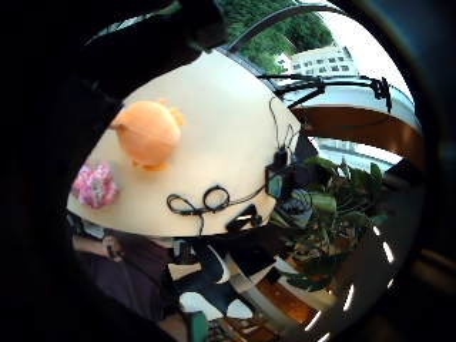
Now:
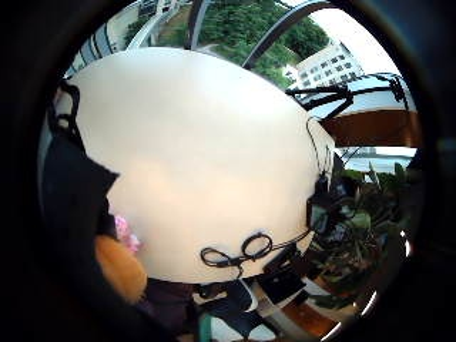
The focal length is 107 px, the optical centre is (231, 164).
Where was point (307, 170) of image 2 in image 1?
[267, 141]
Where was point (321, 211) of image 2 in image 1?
[277, 177]
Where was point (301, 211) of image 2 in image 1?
[259, 176]
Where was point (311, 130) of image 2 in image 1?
[274, 108]
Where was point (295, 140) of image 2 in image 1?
[256, 113]
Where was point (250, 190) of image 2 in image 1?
[210, 146]
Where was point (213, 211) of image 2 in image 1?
[178, 160]
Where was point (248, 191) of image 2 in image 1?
[208, 147]
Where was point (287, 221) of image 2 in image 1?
[244, 182]
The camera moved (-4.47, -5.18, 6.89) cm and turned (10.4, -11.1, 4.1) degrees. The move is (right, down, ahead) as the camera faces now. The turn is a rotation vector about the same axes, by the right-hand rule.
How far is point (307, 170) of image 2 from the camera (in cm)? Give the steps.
In image 1: (267, 141)
Lens distortion: too large to triangulate
Depth by eye ≈ 30.9 cm
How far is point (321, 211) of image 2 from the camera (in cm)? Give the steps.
In image 1: (277, 177)
Lens distortion: too large to triangulate
Depth by eye ≈ 27.1 cm
